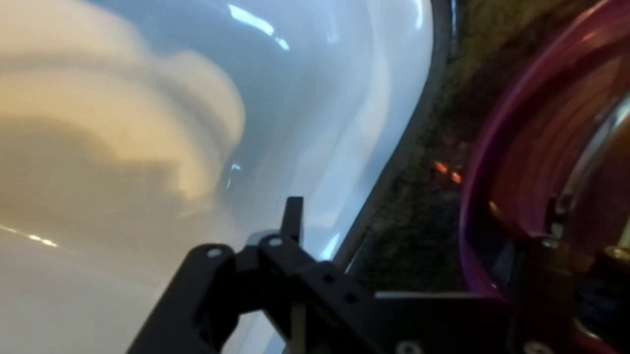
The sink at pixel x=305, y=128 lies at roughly 31.6 cm from the camera.
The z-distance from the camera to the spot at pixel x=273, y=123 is 34.4 cm.
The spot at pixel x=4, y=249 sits 37.9 cm from the camera.
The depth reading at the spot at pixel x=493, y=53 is 14.4 cm.
